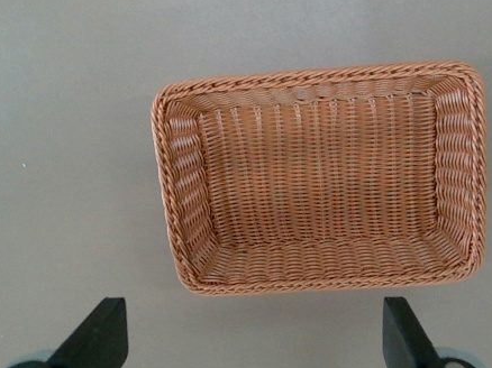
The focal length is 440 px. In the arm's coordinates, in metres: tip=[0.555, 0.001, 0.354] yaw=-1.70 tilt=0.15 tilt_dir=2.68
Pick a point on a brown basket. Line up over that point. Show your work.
Brown basket: at (328, 177)
Going straight down, the gripper lands at: (288, 127)
Error right in the image ≈ 0.045 m
Error up in the image ≈ -0.061 m
Image right, in the arm's axes = (cos(yaw), sin(yaw)) = (cos(-1.70), sin(-1.70)) = (-0.129, -0.992)
Image up, in the arm's axes = (-sin(yaw), cos(yaw)) = (0.992, -0.129)
Move = error right · image right + error up · image up = 0.045 · (-0.129, -0.992) + (-0.061) · (0.992, -0.129) = (-0.066, -0.037) m
Target = tip + move = (0.555, 0.001) + (-0.066, -0.037) = (0.489, -0.036) m
Length of the move = √((-0.066)² + (-0.037)²) = 0.076 m
Lined up to begin with (within 0.02 m)? 0.076 ≥ 0.02, so no
